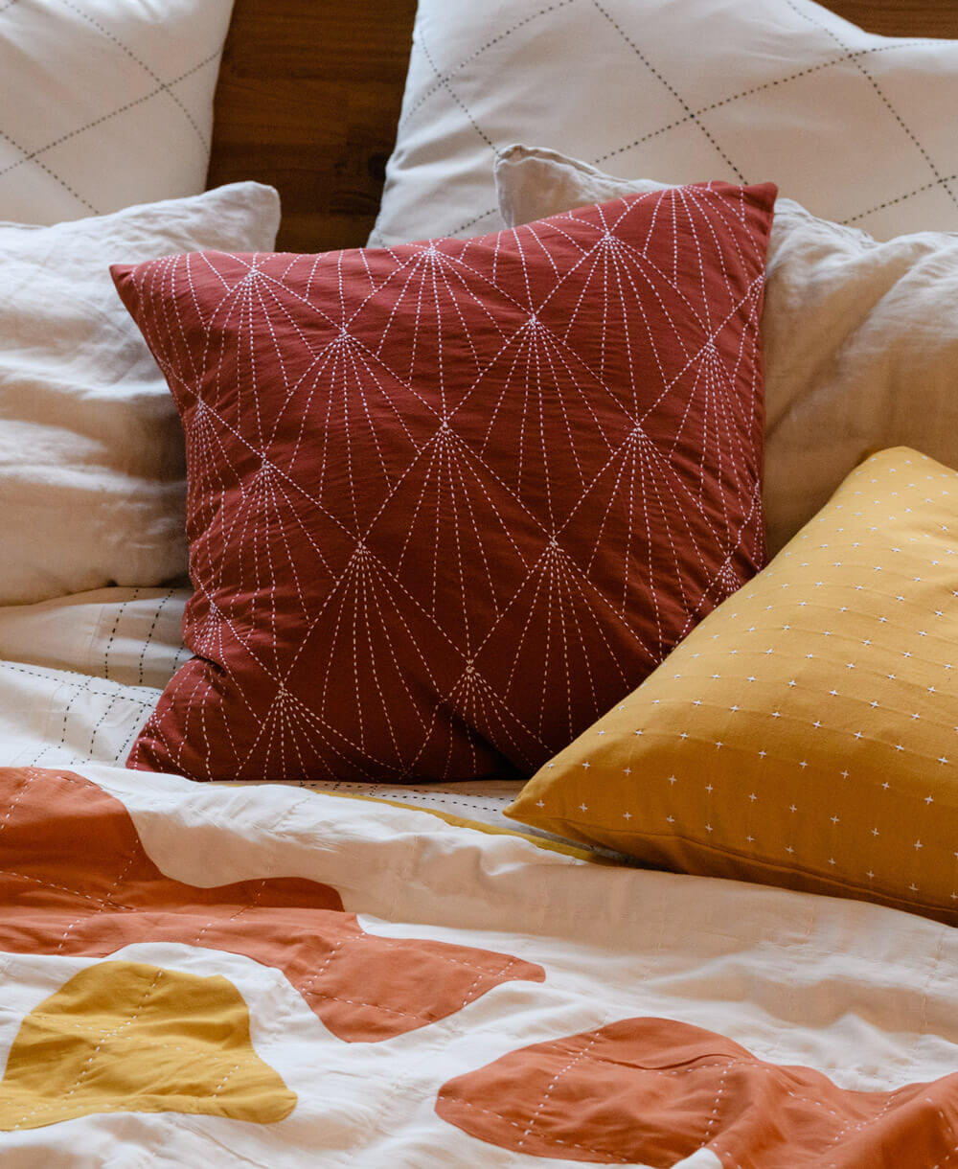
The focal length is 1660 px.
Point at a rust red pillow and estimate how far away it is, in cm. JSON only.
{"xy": [454, 483], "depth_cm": 115.0}
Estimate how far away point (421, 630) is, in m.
1.139
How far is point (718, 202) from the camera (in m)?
1.273
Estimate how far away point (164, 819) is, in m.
1.057
